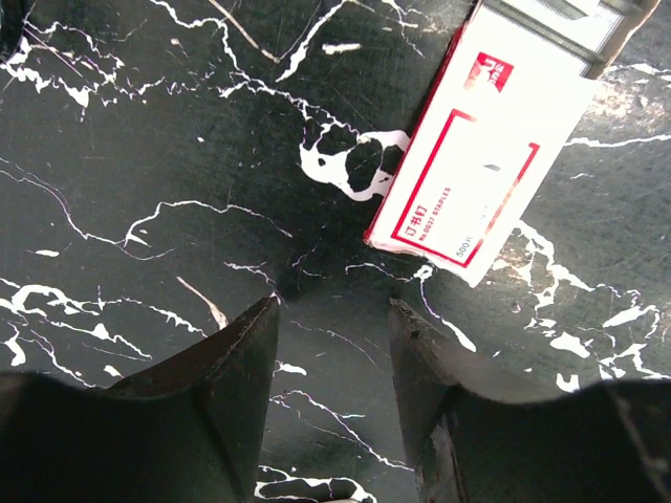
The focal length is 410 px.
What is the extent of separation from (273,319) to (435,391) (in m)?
0.07

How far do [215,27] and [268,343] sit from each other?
99 mm

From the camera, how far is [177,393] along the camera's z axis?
0.207 feet

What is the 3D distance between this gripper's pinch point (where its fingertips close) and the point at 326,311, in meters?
0.009

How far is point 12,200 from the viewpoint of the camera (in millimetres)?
158

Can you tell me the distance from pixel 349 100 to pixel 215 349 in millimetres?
83

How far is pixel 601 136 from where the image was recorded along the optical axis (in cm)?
12.0

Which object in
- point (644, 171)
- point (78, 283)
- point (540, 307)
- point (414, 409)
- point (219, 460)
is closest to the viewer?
point (219, 460)

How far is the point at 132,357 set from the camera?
0.593ft

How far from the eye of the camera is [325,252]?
0.15 meters

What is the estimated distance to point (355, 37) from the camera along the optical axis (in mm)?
119

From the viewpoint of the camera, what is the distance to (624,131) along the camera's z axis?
0.390ft

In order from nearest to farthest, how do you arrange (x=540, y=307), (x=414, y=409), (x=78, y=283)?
(x=414, y=409)
(x=540, y=307)
(x=78, y=283)

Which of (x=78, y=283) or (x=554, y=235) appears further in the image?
(x=78, y=283)

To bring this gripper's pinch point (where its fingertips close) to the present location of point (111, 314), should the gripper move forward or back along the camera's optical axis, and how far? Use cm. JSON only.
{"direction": "forward", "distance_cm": 2.4}

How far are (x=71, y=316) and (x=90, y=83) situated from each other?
3.93 inches

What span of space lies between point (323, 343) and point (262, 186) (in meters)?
0.07

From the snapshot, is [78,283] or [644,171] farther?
[78,283]

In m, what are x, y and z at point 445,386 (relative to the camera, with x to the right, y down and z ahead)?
(0.020, 0.024, 0.075)

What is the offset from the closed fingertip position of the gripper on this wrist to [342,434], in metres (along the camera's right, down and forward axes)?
(0.004, 0.060, 0.032)

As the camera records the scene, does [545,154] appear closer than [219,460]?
No

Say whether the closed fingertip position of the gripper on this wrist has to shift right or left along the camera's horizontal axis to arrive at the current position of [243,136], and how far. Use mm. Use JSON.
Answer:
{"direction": "left", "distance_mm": 29}

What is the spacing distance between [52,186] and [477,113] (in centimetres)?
15.2

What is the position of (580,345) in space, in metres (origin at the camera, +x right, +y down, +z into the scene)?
(0.089, 0.033, 0.148)

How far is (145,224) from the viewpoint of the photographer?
0.15 m

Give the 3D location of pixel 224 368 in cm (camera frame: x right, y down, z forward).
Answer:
(-2.3, 2.3, 8.3)

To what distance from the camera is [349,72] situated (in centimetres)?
12.3
